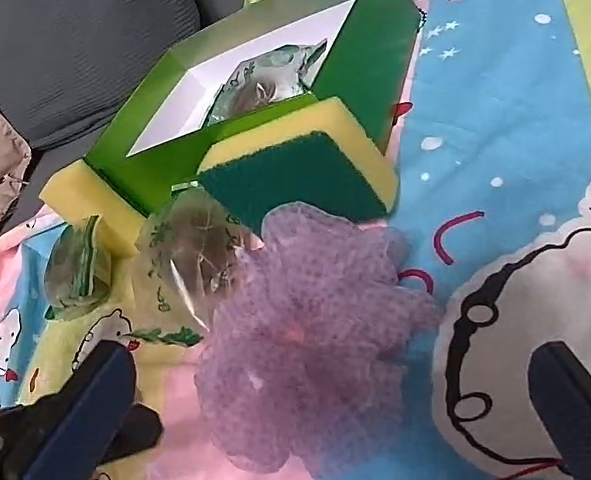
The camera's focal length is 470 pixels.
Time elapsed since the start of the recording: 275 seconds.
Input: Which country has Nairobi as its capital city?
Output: Kenya
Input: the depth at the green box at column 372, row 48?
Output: Around 273 mm.
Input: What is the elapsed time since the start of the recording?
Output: 275 seconds
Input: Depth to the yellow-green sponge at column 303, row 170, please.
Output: Around 225 mm.
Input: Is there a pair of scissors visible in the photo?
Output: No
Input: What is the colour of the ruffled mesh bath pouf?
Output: Light purple
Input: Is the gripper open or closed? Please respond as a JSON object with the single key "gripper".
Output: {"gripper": "open"}
